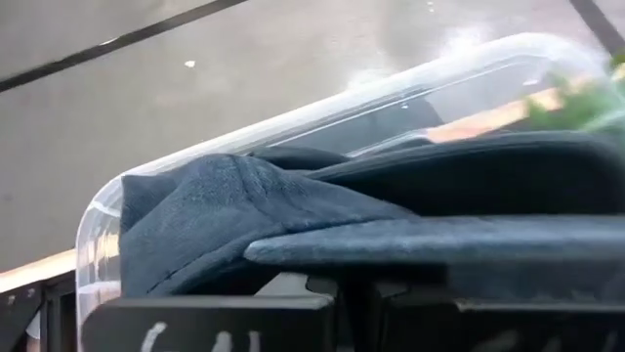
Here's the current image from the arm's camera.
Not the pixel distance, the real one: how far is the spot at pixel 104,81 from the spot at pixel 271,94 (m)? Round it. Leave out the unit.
0.9
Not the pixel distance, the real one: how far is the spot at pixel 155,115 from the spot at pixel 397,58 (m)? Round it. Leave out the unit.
1.1
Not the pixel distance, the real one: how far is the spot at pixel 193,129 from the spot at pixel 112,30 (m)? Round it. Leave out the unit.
0.8
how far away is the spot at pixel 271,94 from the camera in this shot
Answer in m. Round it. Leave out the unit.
1.4
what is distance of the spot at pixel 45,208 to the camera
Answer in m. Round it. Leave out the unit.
1.3
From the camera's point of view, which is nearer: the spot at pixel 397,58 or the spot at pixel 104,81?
spot at pixel 397,58
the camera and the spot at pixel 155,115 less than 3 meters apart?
Yes
